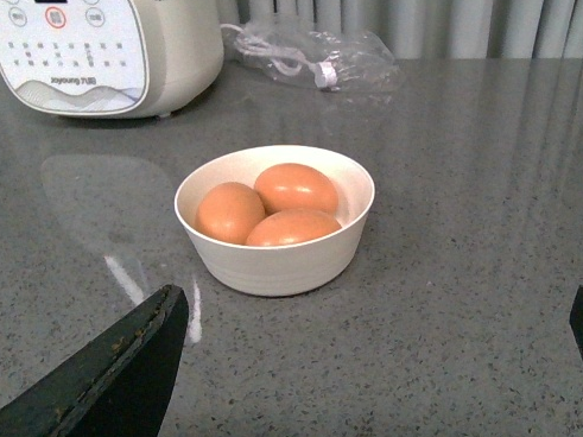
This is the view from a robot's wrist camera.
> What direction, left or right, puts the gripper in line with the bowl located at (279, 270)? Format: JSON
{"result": "left"}
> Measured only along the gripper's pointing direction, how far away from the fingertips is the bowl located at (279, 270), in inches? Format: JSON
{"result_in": 4.8}
